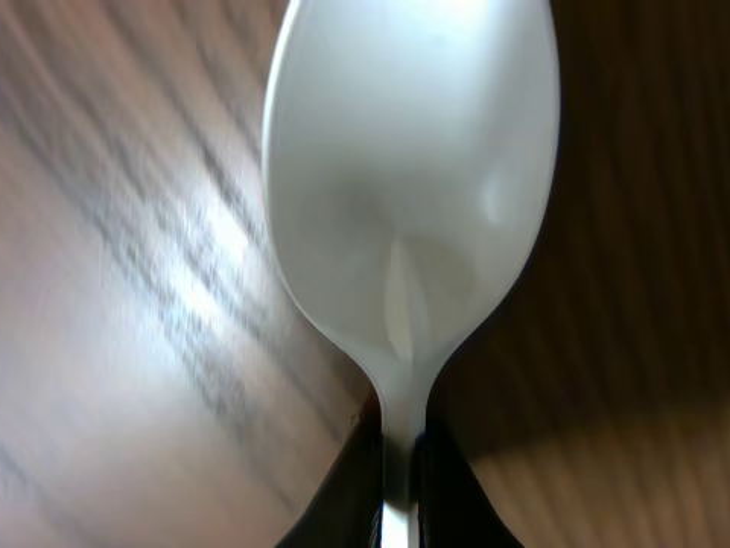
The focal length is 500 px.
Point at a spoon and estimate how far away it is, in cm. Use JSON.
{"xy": [412, 124], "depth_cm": 6.5}
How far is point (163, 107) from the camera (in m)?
0.069
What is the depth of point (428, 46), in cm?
6.1
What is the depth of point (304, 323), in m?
0.082
